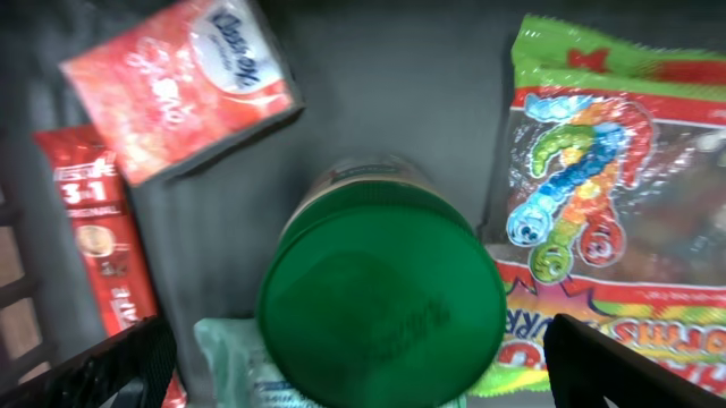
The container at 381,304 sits 0.010 metres from the gripper's fingertips.
